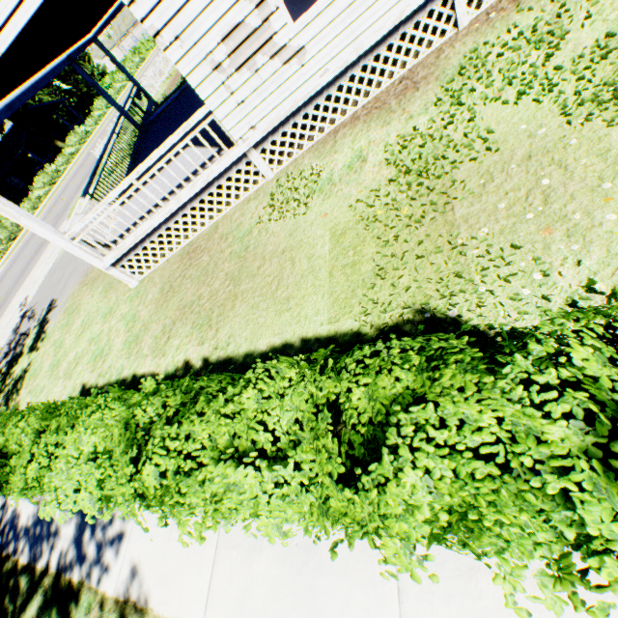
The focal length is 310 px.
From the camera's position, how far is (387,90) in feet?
22.2

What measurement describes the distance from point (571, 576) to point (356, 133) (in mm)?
7207

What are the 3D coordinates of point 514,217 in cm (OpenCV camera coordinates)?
(254, -113, 383)

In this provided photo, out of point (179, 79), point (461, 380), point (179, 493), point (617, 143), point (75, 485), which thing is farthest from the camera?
point (179, 79)

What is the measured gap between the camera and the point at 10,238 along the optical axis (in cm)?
2714

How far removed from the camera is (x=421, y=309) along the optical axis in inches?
154

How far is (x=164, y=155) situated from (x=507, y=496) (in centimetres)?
1239

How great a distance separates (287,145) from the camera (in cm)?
727

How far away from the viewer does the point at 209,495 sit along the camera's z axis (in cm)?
218

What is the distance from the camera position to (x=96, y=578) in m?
4.52

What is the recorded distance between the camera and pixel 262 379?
2.69m

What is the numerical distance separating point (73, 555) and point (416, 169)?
8359 millimetres

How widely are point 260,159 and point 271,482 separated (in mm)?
7122

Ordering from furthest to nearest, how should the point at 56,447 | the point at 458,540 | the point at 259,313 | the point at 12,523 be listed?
the point at 12,523 → the point at 259,313 → the point at 56,447 → the point at 458,540

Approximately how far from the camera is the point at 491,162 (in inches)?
173

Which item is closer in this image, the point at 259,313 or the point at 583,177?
the point at 583,177

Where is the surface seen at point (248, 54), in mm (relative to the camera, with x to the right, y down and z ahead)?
(-1139, -4802, 5832)

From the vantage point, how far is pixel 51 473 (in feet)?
10.1

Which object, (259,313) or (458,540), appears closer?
(458,540)

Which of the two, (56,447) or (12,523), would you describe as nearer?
(56,447)

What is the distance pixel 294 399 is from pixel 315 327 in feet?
8.15

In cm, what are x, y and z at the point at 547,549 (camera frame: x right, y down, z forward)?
(98, 99, 127)

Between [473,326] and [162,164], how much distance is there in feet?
23.2
